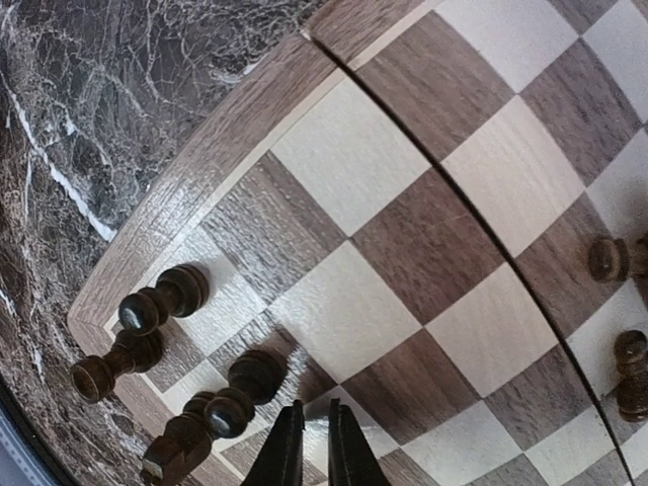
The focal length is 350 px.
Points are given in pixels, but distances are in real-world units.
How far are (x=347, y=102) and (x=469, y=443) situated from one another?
0.11 meters

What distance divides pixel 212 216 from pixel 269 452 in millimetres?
63

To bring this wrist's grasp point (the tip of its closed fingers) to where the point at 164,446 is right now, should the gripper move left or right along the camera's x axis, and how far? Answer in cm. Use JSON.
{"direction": "left", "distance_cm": 4.1}

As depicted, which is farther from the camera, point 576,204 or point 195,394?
point 195,394

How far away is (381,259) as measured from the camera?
3.38 inches

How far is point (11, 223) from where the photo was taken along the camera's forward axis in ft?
0.51

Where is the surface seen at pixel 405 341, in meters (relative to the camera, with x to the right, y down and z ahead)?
(0.024, 0.026, 0.088)

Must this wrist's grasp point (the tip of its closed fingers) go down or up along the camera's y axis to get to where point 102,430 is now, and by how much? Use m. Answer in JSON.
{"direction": "down", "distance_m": 0.062}

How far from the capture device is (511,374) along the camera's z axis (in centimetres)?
8.3

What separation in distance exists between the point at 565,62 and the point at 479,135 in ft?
0.12

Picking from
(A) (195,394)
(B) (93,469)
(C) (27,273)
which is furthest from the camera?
(B) (93,469)

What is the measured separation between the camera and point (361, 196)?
0.08m

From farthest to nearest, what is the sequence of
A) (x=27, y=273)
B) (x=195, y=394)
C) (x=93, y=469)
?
(x=93, y=469), (x=27, y=273), (x=195, y=394)

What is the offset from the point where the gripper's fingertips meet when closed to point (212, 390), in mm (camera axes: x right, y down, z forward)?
(-34, -3, 12)

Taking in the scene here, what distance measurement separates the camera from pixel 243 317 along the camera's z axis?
97mm

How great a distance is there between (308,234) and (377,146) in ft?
0.09

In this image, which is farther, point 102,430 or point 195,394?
point 102,430

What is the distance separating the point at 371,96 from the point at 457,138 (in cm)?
2.3

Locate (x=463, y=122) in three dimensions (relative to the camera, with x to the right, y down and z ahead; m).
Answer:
(0.036, -0.030, 0.076)

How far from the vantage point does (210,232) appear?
9.5cm

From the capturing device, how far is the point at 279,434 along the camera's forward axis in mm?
75

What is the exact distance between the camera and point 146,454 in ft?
0.24

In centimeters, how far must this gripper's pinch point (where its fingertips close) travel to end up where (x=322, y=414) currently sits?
0.5

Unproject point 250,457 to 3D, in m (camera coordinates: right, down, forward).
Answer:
(-0.023, 0.077, 0.108)

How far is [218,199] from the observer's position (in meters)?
0.09

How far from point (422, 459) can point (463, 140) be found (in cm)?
9.6

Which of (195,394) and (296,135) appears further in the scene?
(195,394)
